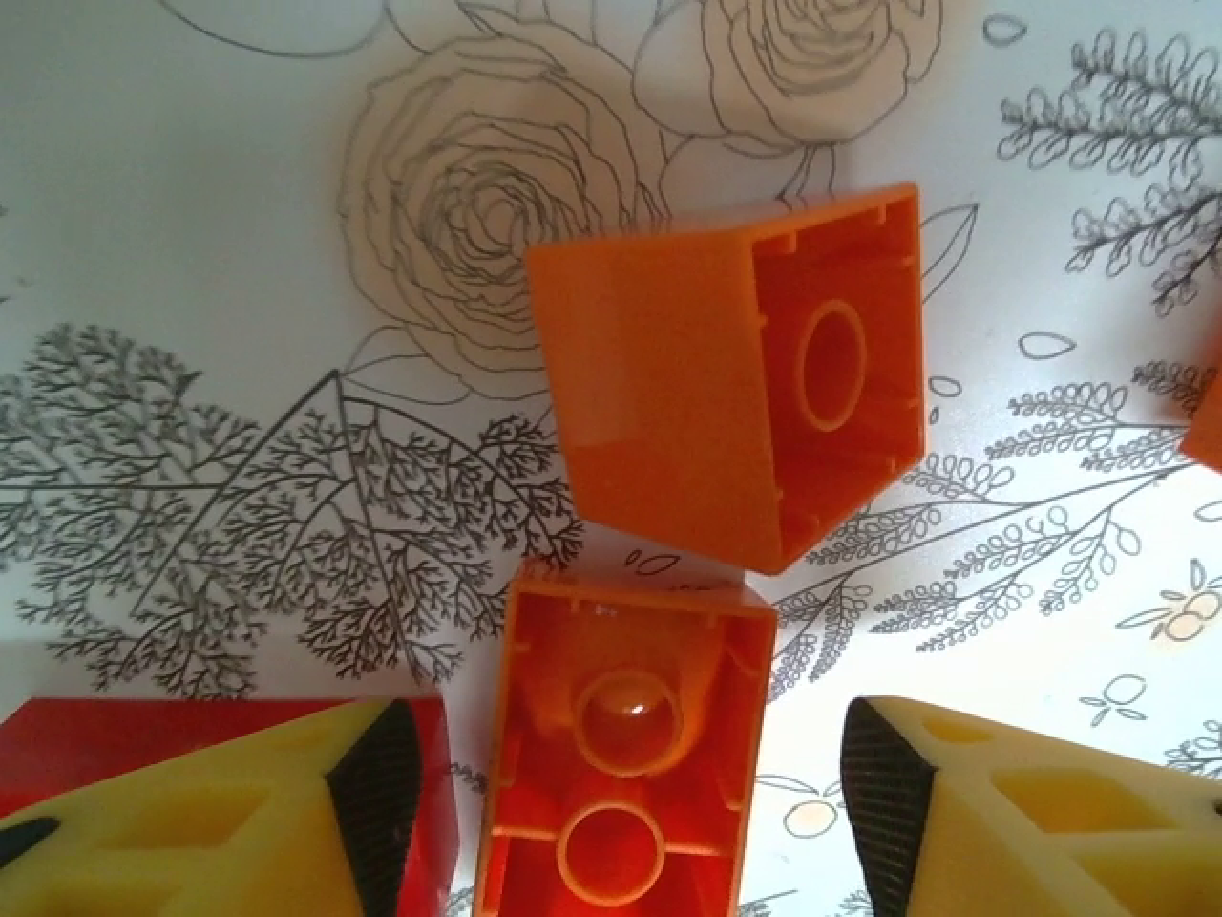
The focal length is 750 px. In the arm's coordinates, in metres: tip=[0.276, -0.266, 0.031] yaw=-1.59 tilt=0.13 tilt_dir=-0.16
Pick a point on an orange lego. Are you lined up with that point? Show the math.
Orange lego: pixel (621, 707)
Going straight down, the gripper lands at: (631, 732)
Error right in the picture: about -0.002 m
Error up in the picture: about 0.004 m
Picture right, in the arm's axes = (cos(yaw), sin(yaw)) = (cos(-1.59), sin(-1.59)) = (-0.019, -1.000)
Picture up, in the arm's axes = (-sin(yaw), cos(yaw)) = (1.000, -0.019)
Move = error right * picture right + error up * picture up = -0.002 * (-0.019, -1.000) + 0.004 * (1.000, -0.019) = (0.004, 0.002) m
Target = tip + move = (0.276, -0.266) + (0.004, 0.002) = (0.280, -0.264) m
Distance to move = sqrt(0.004^2 + 0.002^2) = 0.004 m
Lined up (within 0.02 m)? 0.004 < 0.02, so yes
